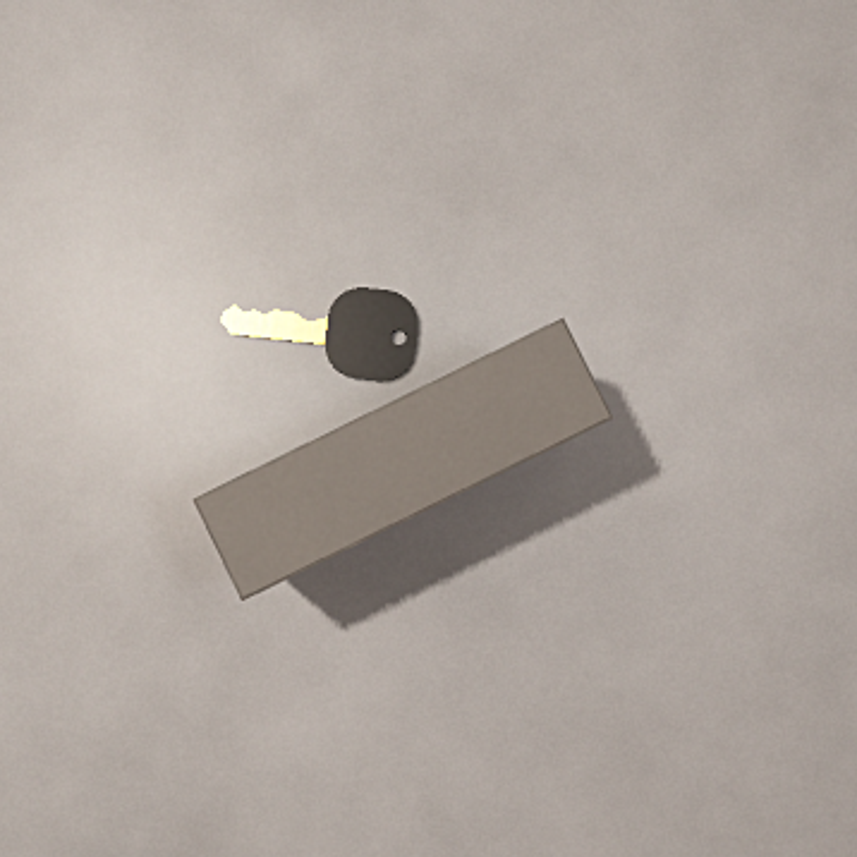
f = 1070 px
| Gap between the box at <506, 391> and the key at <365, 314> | 0.9 centimetres |
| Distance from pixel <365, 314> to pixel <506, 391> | 7.4 centimetres |
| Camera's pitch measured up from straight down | 3° |
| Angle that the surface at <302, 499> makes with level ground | 0° |
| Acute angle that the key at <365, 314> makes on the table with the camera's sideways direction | 6° |
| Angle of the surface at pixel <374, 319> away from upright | 90° |
